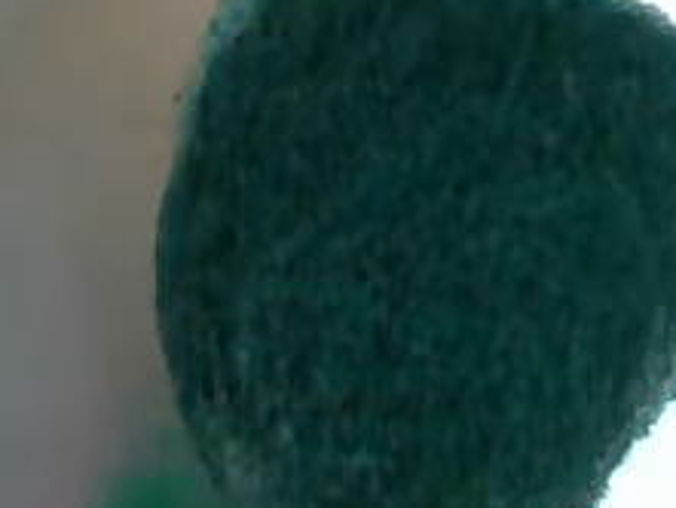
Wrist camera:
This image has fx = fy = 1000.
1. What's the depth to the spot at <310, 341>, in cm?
It's 7.2 centimeters away.
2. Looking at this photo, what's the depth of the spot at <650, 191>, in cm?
Roughly 7.3 centimeters.
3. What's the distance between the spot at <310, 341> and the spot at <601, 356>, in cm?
They're about 2.1 centimeters apart.
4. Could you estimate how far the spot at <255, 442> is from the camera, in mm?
Estimated at 73 millimeters.
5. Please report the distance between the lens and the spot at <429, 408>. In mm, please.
The depth is 71 millimeters.
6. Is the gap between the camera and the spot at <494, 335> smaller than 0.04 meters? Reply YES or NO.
NO
